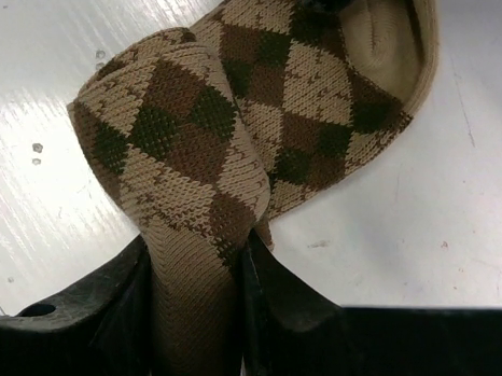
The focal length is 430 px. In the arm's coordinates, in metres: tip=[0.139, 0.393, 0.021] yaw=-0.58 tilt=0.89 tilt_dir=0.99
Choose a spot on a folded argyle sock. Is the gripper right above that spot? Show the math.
Folded argyle sock: at (219, 140)
Going straight down, the gripper lands at: (200, 233)
Gap right in the image: about 0.006 m
Gap up in the image: about 0.029 m
Image right, in the arm's axes = (cos(yaw), sin(yaw)) = (cos(-0.58), sin(-0.58)) = (0.836, -0.548)
Image up, in the arm's axes = (-sin(yaw), cos(yaw)) = (0.548, 0.836)
Move = gap right * image right + gap up * image up = 0.006 * (0.836, -0.548) + 0.029 * (0.548, 0.836) = (0.021, 0.021) m
New position = tip + move = (0.139, 0.393) + (0.021, 0.021) = (0.160, 0.414) m
Distance to move = sqrt(0.021^2 + 0.021^2) = 0.030 m
Lined up (within 0.02 m)? 0.030 >= 0.02, so no
